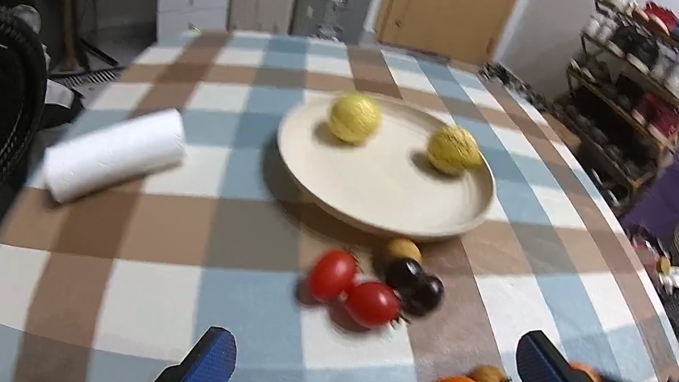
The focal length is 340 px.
Q1. Okay, the cream plate seen at (383, 184) versus the small tan round fruit seen at (489, 377): which one's closer to the camera?
A1. the small tan round fruit

Q2. What width must the gripper clear to close on the smooth yellow-green fruit seen at (355, 115), in inches? No need to be exact. Don't use digits.
A2. two inches

Q3. What's the distance from my viewpoint to the white roll seen at (129, 149), in inches? No need to be exact. Don't use digits.
A3. eight inches

Q4. How far apart, point to point, are the white roll seen at (129, 149) and the small tan round fruit seen at (489, 377), in inches? No need to be exact. Don't use digits.
A4. twelve inches

Q5. How much distance separates the camera from the smooth yellow-green fruit seen at (355, 115), in inches? No need to be exact. Don't use digits.
A5. eleven inches

